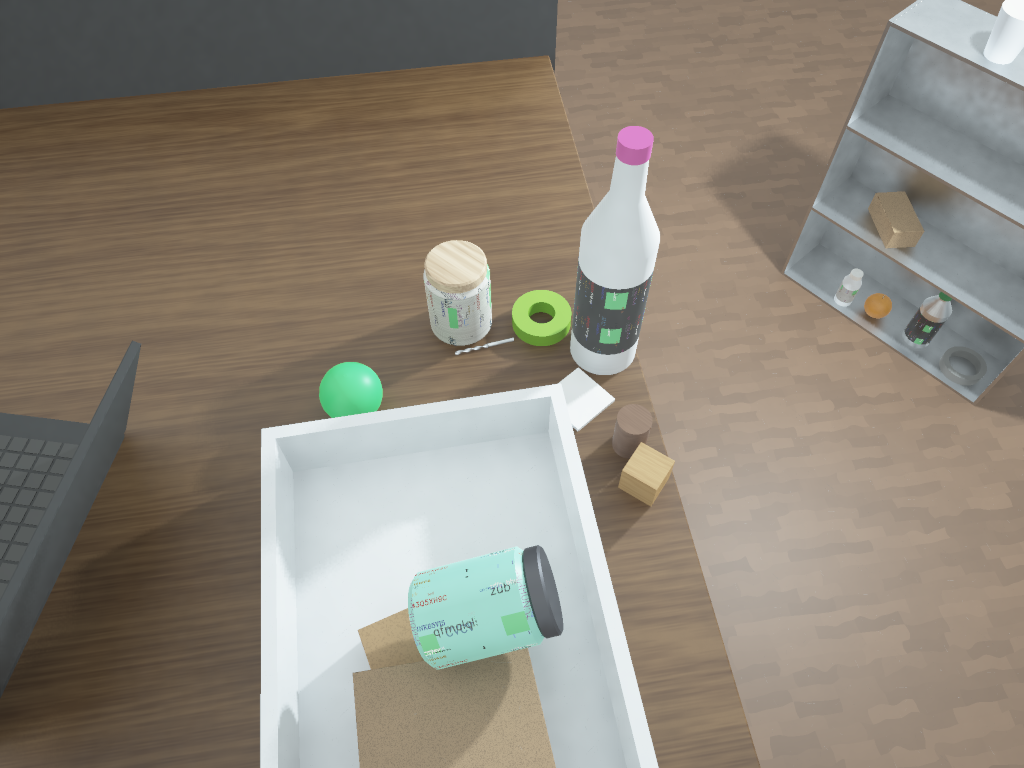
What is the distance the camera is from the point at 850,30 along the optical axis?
2.745m

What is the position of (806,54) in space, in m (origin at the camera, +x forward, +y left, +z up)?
(2.669, -1.017, 1.138)

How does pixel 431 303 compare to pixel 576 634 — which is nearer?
pixel 576 634

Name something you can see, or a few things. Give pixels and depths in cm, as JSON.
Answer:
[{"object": "cube", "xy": [646, 474], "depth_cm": 76.7}, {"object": "cylinder", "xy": [631, 429], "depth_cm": 78.0}]

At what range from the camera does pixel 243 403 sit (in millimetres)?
862

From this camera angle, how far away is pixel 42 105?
1.152m

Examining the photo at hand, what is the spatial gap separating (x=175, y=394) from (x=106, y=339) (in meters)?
0.127

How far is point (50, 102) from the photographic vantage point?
3.778 ft

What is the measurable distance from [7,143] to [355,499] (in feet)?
2.594

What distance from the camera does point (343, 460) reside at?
810 millimetres

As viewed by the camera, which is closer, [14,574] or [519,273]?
[14,574]

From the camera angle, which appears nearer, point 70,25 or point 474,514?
point 474,514

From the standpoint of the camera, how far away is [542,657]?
0.706 m

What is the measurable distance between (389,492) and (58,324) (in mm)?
472

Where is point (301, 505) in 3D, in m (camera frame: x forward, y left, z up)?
(0.790, 0.215, -0.124)

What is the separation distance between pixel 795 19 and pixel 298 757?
9.636ft

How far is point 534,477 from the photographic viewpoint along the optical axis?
2.644 feet

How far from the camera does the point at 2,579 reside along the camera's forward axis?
0.739m
